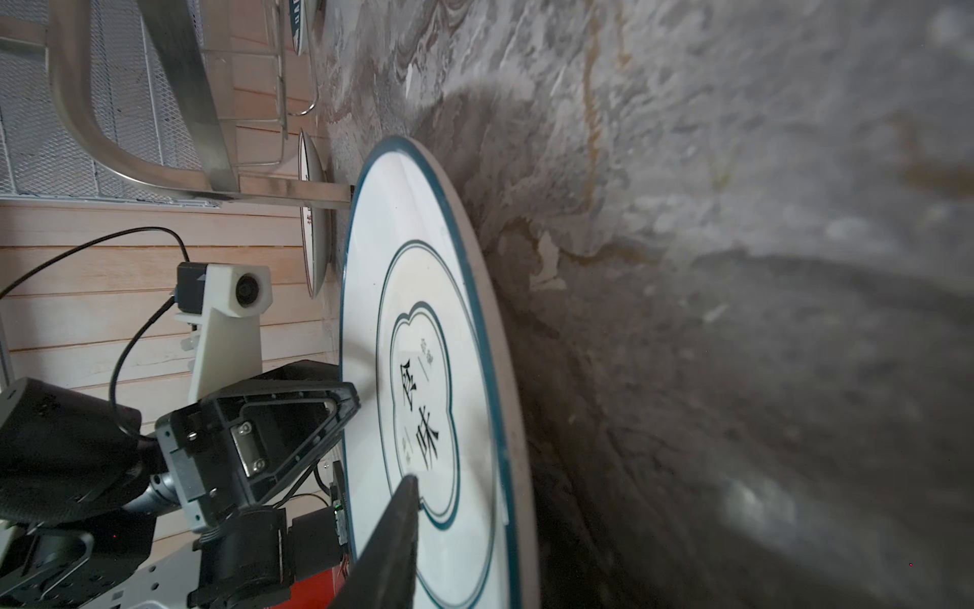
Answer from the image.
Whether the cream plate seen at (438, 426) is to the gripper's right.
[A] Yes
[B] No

B

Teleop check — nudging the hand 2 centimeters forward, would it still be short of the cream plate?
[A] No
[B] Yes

B

